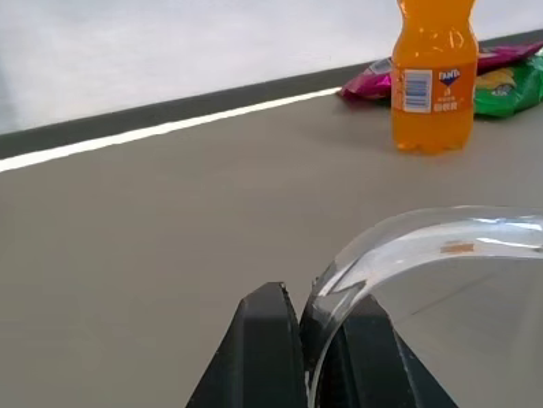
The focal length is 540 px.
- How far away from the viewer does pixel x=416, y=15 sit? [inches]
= 16.2
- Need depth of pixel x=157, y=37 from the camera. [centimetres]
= 71.9
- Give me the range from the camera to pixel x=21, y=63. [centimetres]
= 63.4
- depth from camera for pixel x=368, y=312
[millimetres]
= 77
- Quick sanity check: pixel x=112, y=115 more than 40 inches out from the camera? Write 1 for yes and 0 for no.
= 0
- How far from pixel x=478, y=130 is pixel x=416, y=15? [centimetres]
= 12.3
